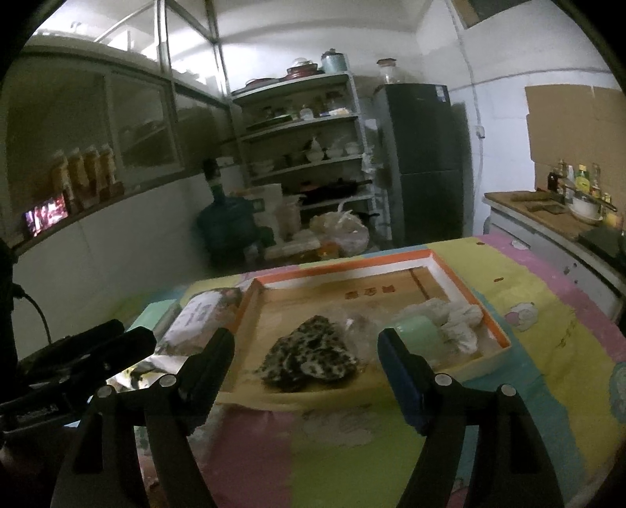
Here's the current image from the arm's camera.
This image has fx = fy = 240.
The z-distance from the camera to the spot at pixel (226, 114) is 5.9 ft.
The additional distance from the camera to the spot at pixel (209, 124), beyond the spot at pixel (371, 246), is 1.1 ft.
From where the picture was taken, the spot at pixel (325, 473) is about 0.4 ft away.
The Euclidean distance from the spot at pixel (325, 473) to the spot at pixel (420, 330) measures 0.5 ft.
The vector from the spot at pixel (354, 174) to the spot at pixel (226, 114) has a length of 4.3 ft.
